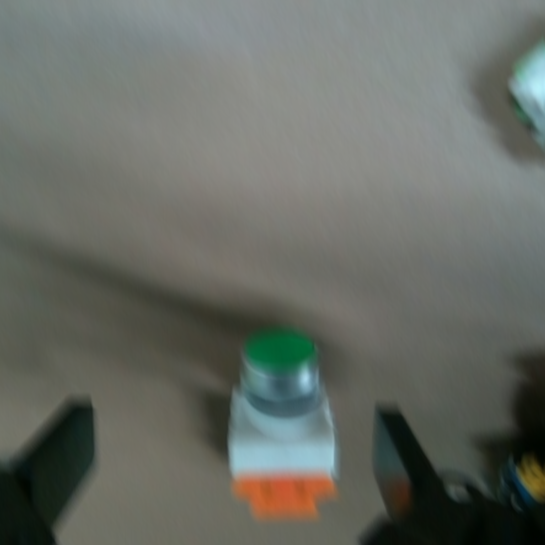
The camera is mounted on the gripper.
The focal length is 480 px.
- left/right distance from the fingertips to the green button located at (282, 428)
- 0.016 m to the right.
